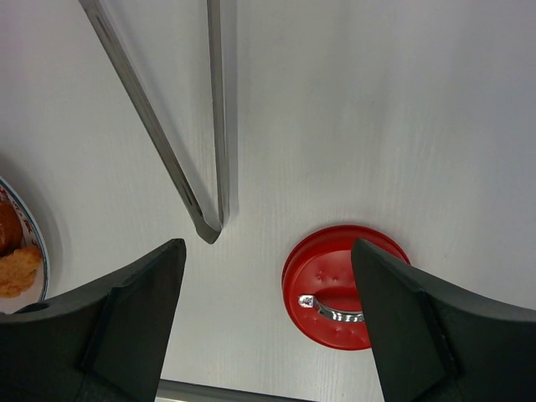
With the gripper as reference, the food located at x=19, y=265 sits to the left.
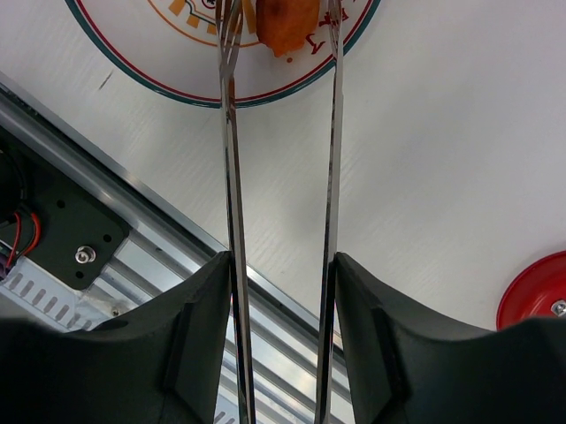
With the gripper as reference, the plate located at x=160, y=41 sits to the left.
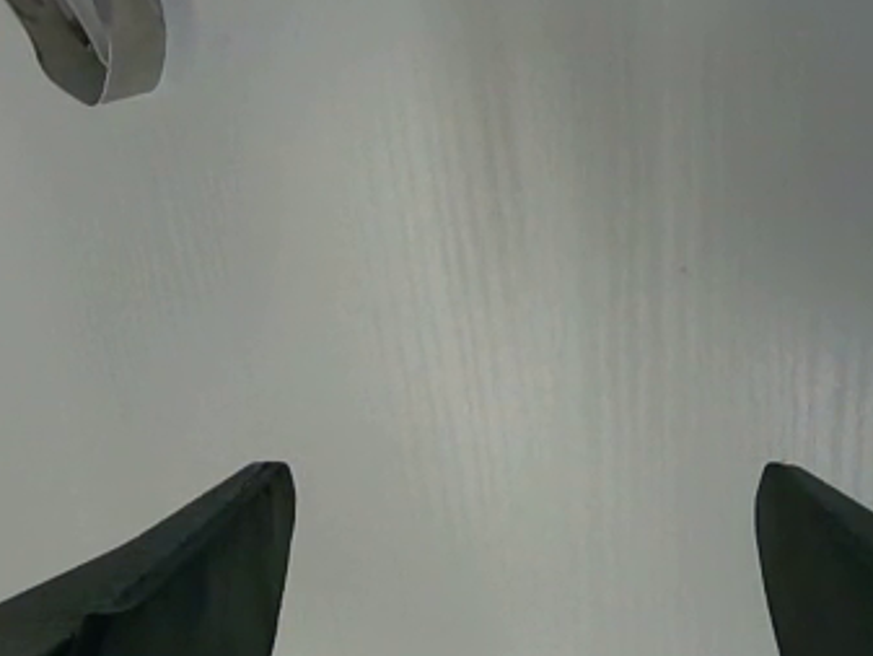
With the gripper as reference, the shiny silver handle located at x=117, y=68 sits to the left.
